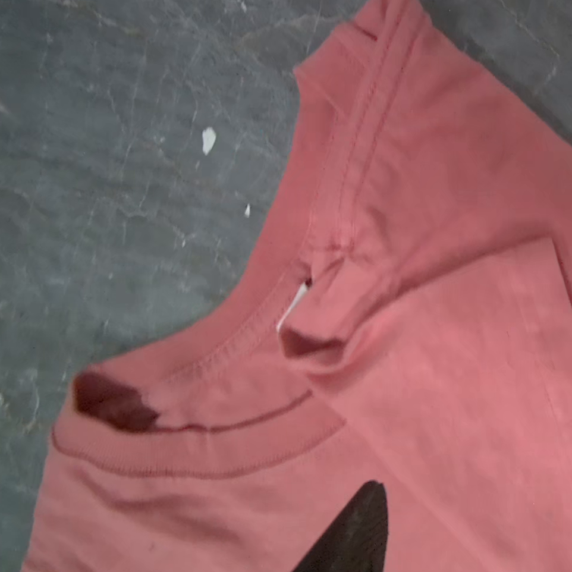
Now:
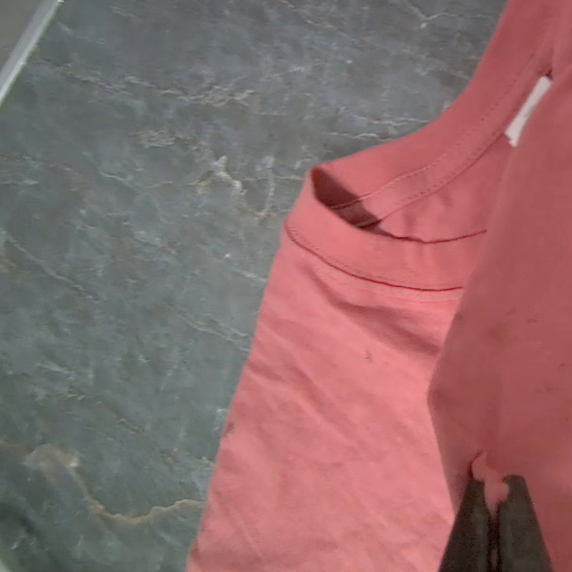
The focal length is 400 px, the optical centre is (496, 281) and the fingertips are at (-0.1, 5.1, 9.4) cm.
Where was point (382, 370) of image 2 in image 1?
[168, 556]
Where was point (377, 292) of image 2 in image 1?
[158, 484]
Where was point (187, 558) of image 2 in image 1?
out of view
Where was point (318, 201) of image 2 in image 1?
[84, 413]
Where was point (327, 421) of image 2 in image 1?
out of view
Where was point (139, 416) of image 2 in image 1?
out of view
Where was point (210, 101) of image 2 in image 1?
out of view
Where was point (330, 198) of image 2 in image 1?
[106, 398]
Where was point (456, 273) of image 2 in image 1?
[237, 458]
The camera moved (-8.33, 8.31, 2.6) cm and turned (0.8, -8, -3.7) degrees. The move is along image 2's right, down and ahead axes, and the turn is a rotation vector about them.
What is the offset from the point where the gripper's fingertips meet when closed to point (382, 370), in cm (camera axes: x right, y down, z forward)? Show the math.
In image 1: (168, 556)
Lens distortion: small, but non-square pixels can throw off triangulation
Depth by eye ≈ 17.2 cm
Right of the camera ≈ -4.9 cm
Down from the camera ≈ 3.6 cm
From the fingertips = (right, down, depth) − fingertips = (-4.9, 3.6, 17.2) − (-0.1, 5.1, 9.4) = (-4.8, -1.5, 7.8) cm
Between the fingers? no
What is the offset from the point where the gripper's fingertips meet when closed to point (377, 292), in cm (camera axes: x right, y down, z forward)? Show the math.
In image 1: (158, 484)
Lens distortion: small
Without the rotation = (158, 484) rotated by (-0.8, 8, 3.7) degrees = (232, 452)
Parallax in y = 452 − 292 = 160 px
Pixels from centre = 452 − 281 = 171 px
Depth = (focal length × move down − pixels from centre × move ahead) ÷ parallax = (400 × 8.31 − 171 × 2.6) ÷ 160 = (3324 − 444.6) ÷ 160 = 2879.4 ÷ 160 = 18.0 cm
Right of the camera = (x − centre x) × depth ÷ focal length = (377 − 496) × 18.0 ÷ 400 = -5.4 cm
Down from the camera = (y − centre y) × depth ÷ focal length = (292 − 281) × 18.0 ÷ 400 = 0.5 cm
From the fingertips = (right, down, depth) − fingertips = (-5.4, 0.5, 18.0) − (-0.1, 5.1, 9.4) = (-5.3, -4.6, 8.6) cm
Between the fingers? no
